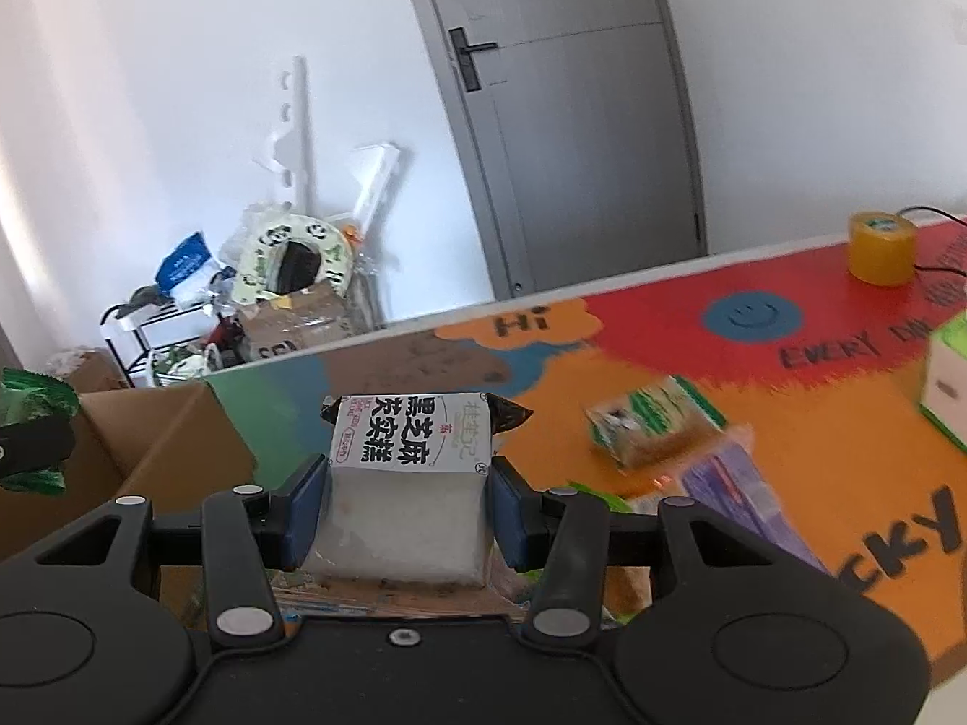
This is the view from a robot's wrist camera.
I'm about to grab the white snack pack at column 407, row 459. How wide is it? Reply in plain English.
The white snack pack at column 407, row 459 measures 3.8 centimeters across.
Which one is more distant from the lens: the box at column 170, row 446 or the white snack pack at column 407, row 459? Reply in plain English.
From the camera's viewpoint, the farther of the box at column 170, row 446 and the white snack pack at column 407, row 459 is the box.
